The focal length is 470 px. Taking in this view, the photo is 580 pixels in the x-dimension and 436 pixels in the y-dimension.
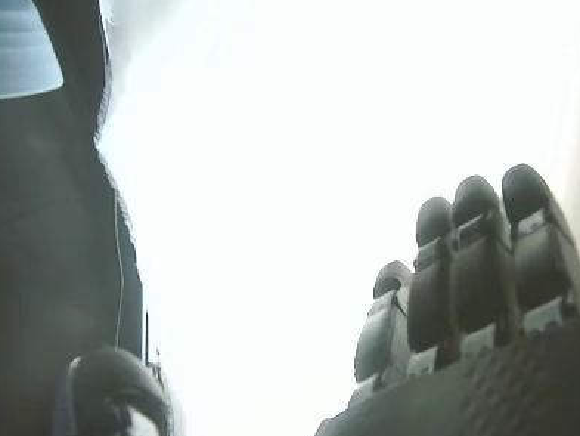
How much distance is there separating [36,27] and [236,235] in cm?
25.5

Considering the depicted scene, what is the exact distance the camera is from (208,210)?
0.449m

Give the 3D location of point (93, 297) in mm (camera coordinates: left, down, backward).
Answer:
(241, 100, -624)

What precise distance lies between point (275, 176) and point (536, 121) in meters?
0.206

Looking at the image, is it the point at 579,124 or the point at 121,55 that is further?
the point at 121,55

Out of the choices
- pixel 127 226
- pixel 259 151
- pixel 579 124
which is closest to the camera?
pixel 579 124

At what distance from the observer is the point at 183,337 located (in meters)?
0.580

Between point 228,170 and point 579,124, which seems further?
point 228,170

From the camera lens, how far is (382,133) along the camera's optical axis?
1.014ft

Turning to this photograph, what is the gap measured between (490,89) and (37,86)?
0.725 ft

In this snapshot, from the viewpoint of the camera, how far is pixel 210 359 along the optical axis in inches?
22.53

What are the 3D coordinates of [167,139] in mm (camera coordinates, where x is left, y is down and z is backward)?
(105, -68, -436)

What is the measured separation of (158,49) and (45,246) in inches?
13.48

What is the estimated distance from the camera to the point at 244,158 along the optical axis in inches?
15.59

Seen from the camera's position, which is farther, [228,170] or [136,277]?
[136,277]

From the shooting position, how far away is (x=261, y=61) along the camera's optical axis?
1.129 ft

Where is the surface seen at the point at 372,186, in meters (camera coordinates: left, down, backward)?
(-0.060, -0.022, -0.333)

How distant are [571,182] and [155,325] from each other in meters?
0.512

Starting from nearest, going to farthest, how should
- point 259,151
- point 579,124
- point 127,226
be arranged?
1. point 579,124
2. point 259,151
3. point 127,226

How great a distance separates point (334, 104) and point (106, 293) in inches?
16.99

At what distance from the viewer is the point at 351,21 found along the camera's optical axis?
0.951 feet

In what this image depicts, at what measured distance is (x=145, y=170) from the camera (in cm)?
47.3

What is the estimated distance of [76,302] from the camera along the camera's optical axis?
2.046ft
